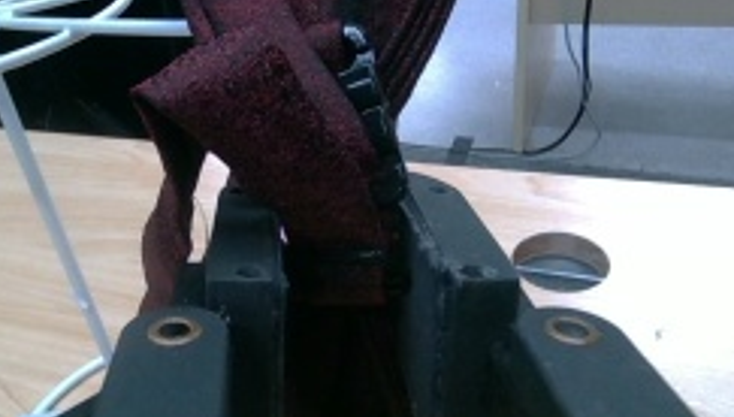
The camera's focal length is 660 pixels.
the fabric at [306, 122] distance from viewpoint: 8.1 centimeters
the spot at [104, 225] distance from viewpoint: 44.4 centimeters
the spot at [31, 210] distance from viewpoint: 46.7 centimeters
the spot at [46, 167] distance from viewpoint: 52.1 centimeters
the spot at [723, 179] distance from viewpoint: 148.8 centimeters
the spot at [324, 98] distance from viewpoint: 8.6 centimeters
